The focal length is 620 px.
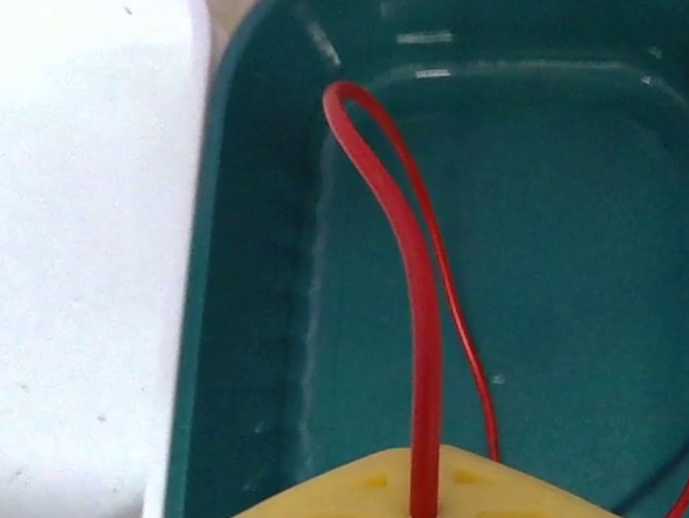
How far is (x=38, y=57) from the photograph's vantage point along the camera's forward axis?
266 millimetres

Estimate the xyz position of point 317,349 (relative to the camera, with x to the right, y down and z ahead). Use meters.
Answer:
(-0.009, 0.032, 0.224)

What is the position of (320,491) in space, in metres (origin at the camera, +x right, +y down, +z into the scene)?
(-0.003, 0.029, 0.078)

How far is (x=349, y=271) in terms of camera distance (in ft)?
0.735

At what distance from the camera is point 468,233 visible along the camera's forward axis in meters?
0.214

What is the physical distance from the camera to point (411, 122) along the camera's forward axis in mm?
223

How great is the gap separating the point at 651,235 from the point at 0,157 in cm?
25.8

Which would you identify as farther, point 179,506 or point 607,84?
point 607,84

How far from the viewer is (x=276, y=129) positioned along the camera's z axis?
7.90 inches

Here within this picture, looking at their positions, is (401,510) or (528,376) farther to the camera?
(528,376)

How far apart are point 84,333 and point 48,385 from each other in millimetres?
25

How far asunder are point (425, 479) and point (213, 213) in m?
0.118

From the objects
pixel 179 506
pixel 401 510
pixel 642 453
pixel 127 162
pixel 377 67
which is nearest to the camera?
pixel 401 510

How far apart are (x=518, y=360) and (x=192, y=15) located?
5.87 inches

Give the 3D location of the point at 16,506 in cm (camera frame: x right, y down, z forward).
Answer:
(-12.5, 9.5, 25.3)

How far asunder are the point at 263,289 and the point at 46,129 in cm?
13.2

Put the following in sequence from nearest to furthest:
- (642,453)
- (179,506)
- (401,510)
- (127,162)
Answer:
1. (401,510)
2. (179,506)
3. (642,453)
4. (127,162)

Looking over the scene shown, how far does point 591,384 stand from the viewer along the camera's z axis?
19.8 centimetres

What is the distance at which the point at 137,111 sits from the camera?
25.5cm

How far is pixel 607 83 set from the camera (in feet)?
0.664

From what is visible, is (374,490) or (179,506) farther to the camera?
(179,506)

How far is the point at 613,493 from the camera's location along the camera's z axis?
0.633 feet

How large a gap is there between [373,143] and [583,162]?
75mm
